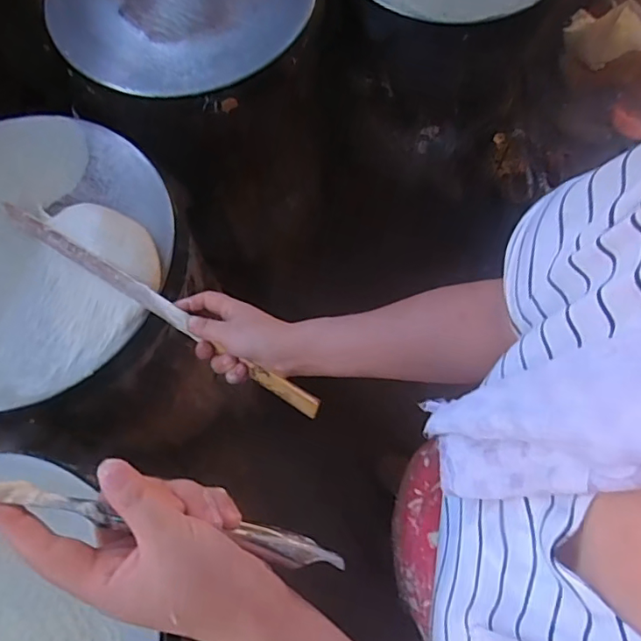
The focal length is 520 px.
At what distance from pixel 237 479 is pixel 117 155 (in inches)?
37.77

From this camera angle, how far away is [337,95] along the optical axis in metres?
0.914

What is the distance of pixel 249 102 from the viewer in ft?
2.220

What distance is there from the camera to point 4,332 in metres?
0.559

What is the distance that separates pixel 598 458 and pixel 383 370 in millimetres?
243

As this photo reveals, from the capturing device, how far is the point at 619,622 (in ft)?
0.677

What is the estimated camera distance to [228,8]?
2.274 feet

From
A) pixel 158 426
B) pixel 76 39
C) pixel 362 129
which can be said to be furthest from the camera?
pixel 362 129

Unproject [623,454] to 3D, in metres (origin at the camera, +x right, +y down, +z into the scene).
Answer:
(0.123, 0.054, 0.212)

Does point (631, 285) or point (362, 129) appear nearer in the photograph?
point (631, 285)

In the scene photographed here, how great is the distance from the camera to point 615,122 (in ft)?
3.677

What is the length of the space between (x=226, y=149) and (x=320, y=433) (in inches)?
34.70

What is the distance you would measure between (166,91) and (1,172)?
0.219m

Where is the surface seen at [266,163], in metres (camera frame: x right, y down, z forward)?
(-0.084, -0.244, 0.796)

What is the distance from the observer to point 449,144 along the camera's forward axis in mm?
1003

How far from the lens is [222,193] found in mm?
870

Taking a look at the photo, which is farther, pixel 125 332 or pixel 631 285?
pixel 125 332

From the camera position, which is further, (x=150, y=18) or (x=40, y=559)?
(x=150, y=18)

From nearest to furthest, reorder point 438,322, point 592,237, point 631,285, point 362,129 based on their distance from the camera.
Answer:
point 631,285 < point 592,237 < point 438,322 < point 362,129

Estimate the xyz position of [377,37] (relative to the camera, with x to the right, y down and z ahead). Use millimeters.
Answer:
(90, -447, 808)

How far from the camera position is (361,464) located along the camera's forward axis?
4.695ft

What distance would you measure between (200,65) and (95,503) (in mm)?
581

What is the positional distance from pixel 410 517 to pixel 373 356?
353 millimetres
